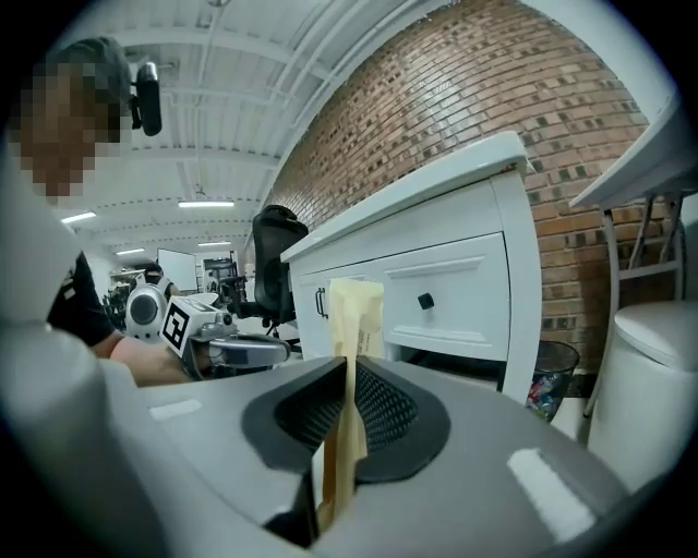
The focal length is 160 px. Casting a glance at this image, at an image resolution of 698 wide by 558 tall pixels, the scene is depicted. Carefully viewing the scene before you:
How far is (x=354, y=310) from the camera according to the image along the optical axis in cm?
12.5

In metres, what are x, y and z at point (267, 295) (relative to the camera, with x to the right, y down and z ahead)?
(-0.531, 0.121, 1.001)

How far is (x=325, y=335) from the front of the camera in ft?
2.245

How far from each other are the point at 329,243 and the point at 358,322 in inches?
19.06

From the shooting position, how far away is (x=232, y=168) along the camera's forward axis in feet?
7.946

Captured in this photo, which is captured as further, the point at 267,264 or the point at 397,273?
the point at 267,264

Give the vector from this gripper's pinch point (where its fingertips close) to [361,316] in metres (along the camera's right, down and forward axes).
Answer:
(0.016, -0.023, 0.016)

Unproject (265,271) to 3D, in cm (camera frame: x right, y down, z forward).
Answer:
(-54.6, -3.6, 100.3)

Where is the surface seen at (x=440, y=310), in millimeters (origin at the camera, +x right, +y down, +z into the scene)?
(177, 64, 294)

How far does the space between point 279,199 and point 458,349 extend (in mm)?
2927

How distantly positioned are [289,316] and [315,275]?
1.781ft

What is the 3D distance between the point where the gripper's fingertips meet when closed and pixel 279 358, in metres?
0.130

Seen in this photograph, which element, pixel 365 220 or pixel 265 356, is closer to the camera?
pixel 265 356

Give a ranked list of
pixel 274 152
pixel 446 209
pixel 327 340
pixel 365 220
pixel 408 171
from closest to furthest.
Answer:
pixel 446 209 → pixel 365 220 → pixel 327 340 → pixel 408 171 → pixel 274 152

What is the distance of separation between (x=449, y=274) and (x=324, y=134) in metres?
1.770

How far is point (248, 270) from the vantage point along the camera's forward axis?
3792 millimetres

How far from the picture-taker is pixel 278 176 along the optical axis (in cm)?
244.1

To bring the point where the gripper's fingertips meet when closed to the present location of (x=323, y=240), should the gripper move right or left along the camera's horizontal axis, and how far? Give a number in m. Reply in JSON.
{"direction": "left", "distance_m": 0.082}

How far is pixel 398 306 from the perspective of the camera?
0.374 metres

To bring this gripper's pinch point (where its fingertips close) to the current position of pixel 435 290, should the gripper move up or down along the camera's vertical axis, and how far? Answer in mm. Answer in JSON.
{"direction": "up", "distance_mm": 28}

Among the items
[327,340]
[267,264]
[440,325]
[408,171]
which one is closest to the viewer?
[440,325]

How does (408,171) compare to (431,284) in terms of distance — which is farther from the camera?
(408,171)

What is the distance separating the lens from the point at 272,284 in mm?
1040

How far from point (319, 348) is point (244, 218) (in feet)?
15.881

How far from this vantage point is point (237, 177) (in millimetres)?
2699

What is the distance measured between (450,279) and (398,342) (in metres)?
0.207

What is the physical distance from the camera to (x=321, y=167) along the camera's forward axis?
54.52 inches
